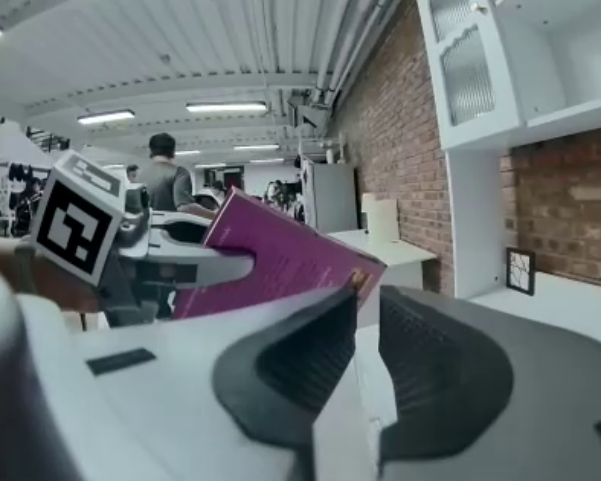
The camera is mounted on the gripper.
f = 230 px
range to the surface at (366, 202) - 1.994 m
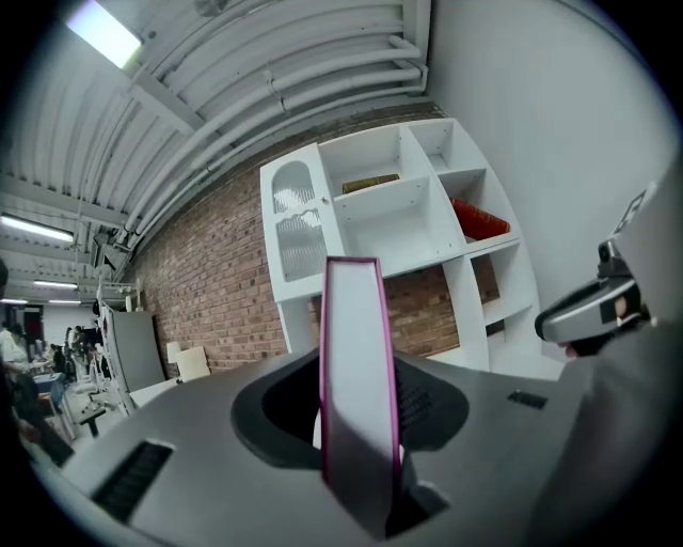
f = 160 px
range to the surface at (292, 239) - 0.583 m
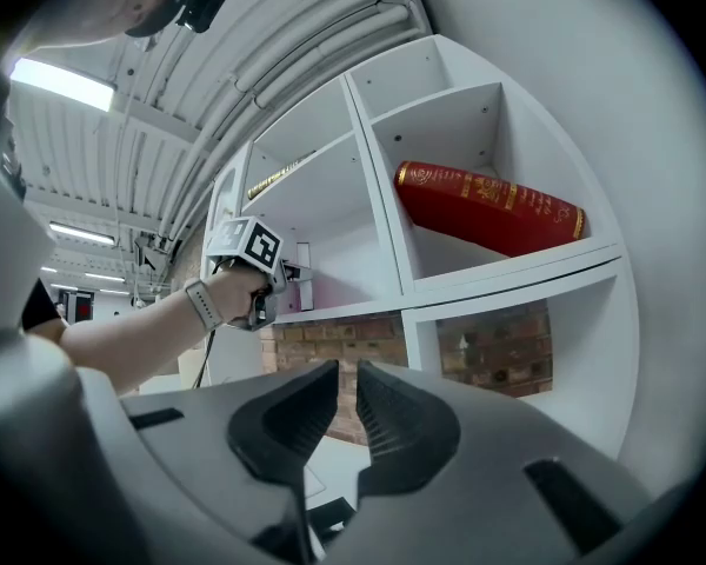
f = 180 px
range to the surface at (199, 243) - 1.580 m
